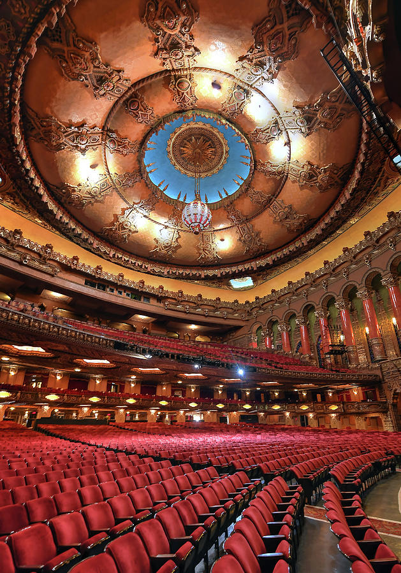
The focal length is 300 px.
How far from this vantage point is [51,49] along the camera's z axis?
11797 millimetres

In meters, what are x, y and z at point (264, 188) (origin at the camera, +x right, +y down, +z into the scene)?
(4.20, -6.38, 19.86)

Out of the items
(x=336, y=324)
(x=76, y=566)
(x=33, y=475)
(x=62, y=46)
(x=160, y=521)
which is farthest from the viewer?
(x=336, y=324)

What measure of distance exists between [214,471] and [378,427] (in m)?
12.5

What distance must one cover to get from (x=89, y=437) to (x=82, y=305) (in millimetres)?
12519

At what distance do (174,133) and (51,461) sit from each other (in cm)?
1804

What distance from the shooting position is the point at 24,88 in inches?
498

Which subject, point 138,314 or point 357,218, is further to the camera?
point 138,314

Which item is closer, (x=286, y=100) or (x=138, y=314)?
(x=286, y=100)

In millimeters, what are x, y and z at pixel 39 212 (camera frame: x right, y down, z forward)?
(-9705, -4430, 18328)

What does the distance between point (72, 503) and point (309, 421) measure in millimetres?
16232

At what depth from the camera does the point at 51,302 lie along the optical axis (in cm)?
1978

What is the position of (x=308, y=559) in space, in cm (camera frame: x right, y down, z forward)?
(100, 255, 284)

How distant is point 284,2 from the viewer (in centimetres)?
1103

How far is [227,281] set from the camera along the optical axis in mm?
25656

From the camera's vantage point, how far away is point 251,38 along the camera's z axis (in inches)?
488

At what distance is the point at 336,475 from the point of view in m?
4.41

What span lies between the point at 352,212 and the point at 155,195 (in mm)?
12578

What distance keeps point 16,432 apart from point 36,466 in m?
7.20

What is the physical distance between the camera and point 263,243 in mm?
22984

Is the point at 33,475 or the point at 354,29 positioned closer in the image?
the point at 33,475

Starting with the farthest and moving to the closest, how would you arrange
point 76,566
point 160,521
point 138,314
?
point 138,314, point 160,521, point 76,566

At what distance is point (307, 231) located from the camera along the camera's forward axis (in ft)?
69.2
